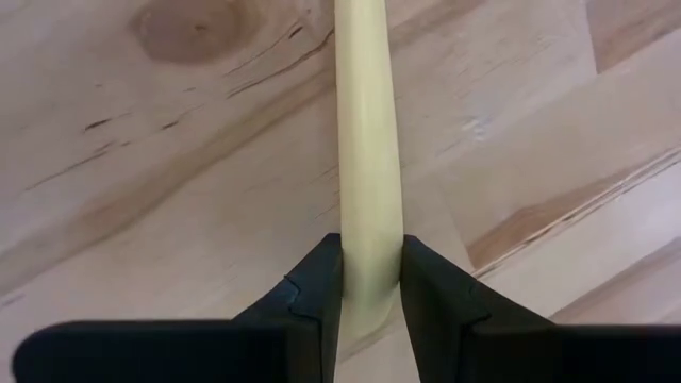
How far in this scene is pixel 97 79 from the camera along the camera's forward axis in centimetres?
7.2

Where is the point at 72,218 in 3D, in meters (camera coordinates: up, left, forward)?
(-0.006, 0.065, 0.082)

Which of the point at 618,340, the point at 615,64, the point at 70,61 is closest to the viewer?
the point at 618,340

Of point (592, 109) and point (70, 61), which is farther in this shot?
point (592, 109)

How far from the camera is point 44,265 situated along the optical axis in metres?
0.084

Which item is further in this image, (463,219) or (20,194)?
(463,219)

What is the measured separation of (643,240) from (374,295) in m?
0.110

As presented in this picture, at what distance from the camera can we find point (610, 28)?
0.301 ft

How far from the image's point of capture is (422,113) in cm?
9.0

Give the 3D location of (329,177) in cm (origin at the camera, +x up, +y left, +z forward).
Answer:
(0.5, 0.4, 9.1)

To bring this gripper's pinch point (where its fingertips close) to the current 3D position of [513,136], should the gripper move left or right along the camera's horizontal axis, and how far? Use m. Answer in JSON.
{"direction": "right", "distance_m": 0.039}

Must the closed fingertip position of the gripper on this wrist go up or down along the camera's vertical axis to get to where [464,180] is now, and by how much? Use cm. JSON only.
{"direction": "up", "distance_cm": 2.3}

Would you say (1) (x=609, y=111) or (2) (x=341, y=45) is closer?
(2) (x=341, y=45)

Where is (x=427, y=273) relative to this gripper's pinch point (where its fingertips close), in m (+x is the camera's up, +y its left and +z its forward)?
(0.001, -0.009, -0.031)

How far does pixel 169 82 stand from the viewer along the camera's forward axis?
75 mm

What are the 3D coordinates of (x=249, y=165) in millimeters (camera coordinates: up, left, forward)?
(7, 23, 86)

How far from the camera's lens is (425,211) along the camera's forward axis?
10.2cm

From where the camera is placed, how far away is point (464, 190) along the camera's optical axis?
0.102 m

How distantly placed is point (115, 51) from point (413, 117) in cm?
6.9

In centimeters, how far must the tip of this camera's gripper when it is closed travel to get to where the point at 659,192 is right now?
10.2

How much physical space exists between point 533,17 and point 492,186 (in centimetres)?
4.6

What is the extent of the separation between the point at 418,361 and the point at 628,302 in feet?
0.361

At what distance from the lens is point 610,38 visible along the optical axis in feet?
0.305

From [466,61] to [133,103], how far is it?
0.261ft

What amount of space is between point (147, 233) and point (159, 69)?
4.0 cm

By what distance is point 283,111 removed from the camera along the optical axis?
3.25 inches

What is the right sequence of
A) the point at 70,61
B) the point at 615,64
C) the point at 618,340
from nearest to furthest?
1. the point at 618,340
2. the point at 70,61
3. the point at 615,64
